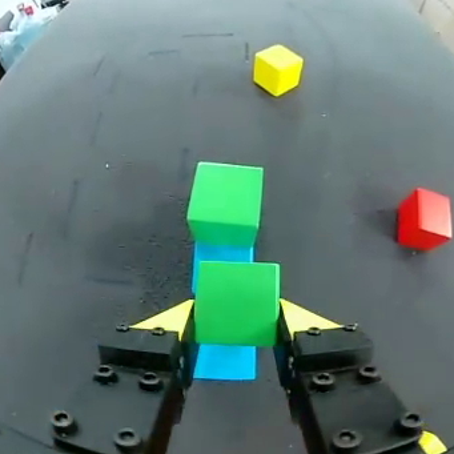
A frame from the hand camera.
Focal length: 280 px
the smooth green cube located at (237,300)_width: 3.0 cm
